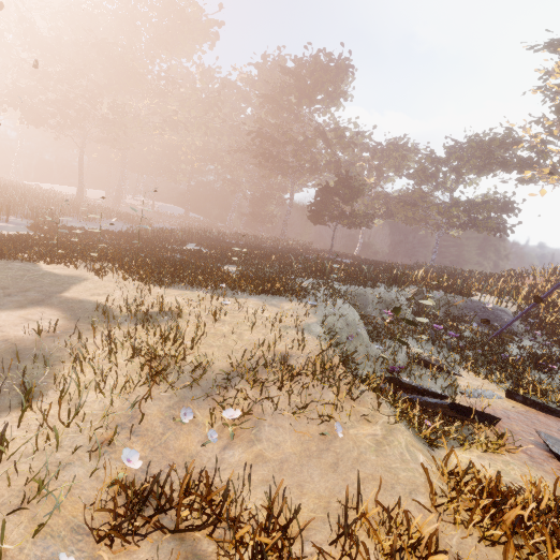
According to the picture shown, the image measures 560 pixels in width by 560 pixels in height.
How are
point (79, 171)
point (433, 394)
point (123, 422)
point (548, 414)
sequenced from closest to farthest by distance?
1. point (123, 422)
2. point (433, 394)
3. point (548, 414)
4. point (79, 171)

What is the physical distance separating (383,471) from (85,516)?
3.47 metres

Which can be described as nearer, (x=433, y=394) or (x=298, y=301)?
(x=433, y=394)

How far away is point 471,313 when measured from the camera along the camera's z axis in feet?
59.5

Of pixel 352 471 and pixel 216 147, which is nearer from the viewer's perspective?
pixel 352 471

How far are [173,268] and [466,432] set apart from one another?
8925 mm

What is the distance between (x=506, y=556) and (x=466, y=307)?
16809 mm

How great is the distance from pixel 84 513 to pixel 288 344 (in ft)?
14.7

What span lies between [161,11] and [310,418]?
60029 millimetres

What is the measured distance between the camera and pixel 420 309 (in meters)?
18.7

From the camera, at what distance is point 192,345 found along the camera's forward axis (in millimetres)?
6310

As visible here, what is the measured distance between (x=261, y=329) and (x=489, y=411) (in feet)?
17.0

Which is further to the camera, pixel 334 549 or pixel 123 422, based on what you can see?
pixel 123 422

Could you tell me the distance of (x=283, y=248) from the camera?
3381cm

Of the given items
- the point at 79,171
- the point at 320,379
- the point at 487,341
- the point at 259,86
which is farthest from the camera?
the point at 259,86

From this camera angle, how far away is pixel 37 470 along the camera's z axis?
11.0ft

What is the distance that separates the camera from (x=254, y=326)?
7.89 m

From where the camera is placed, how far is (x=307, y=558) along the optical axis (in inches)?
132

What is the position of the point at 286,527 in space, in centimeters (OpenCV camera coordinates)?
(5, 233, 343)

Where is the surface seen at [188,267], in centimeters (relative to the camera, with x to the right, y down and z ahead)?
(-325, -45, 1182)

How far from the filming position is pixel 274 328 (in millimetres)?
7931

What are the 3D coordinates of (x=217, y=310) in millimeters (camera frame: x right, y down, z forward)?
(-1622, 756, 8687)

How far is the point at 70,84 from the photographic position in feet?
121
